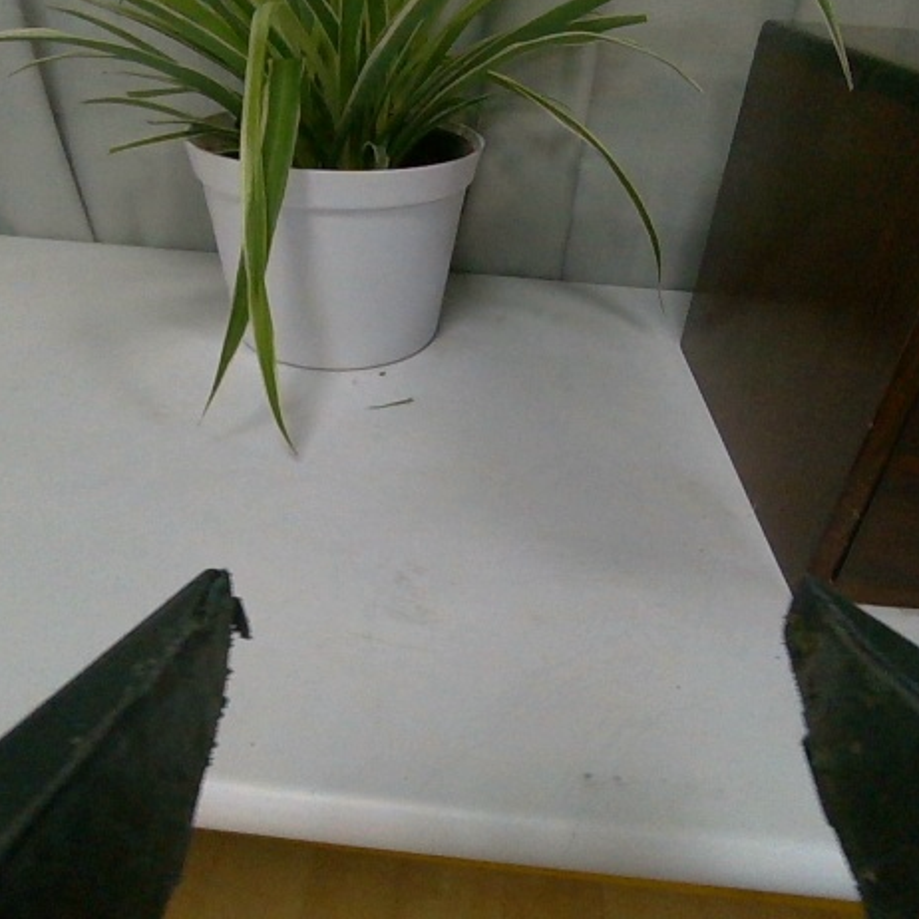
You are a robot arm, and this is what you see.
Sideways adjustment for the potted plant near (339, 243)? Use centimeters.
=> left: 5.9 cm
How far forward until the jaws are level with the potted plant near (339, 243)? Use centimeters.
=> about 36.9 cm
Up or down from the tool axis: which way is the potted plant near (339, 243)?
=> down
